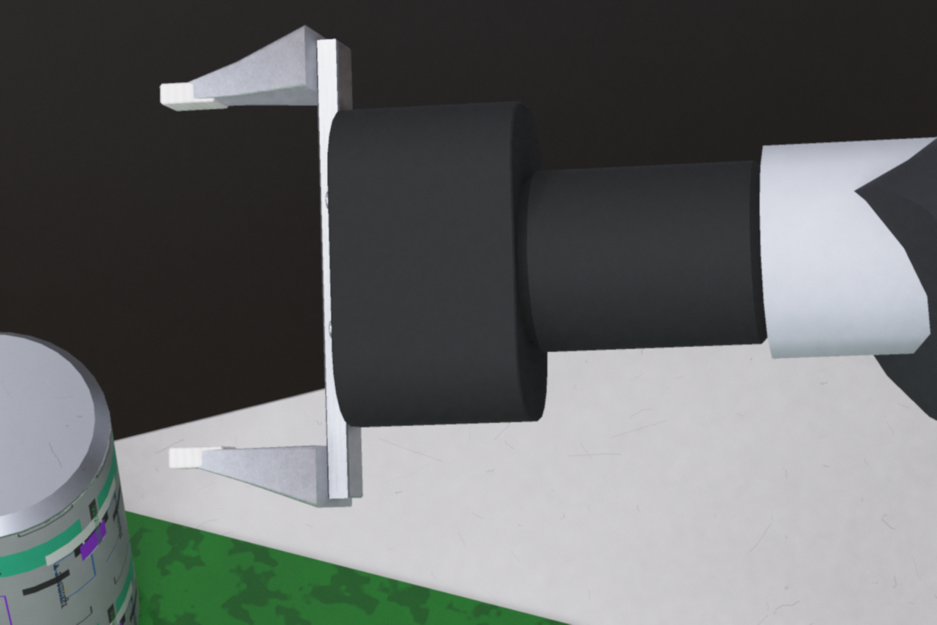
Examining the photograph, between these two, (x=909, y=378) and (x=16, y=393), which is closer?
(x=909, y=378)

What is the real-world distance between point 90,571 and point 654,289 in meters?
0.219

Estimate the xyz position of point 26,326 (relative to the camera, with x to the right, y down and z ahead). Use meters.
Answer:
(-0.194, 0.006, 1.342)

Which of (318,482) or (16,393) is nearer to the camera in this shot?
(318,482)

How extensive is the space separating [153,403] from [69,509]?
1.761 ft

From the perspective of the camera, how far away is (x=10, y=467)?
34.62 inches

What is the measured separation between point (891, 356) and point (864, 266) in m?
0.040

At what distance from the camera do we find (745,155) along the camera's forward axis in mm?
1403

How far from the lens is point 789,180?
30.74 inches

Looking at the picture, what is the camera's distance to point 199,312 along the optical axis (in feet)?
4.500

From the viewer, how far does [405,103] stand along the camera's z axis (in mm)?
1302

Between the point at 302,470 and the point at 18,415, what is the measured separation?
125mm

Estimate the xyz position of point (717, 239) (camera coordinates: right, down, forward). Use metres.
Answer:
(0.064, -0.019, 0.782)

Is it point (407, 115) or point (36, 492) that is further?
point (36, 492)

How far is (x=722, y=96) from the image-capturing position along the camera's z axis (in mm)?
1365

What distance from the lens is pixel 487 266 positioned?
2.590 feet

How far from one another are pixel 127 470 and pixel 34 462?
13.4 cm

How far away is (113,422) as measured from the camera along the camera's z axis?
141.6cm

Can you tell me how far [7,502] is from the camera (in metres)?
0.872

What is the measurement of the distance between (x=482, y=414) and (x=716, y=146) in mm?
610

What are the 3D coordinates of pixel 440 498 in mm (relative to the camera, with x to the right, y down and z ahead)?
(-9, 61, 1007)
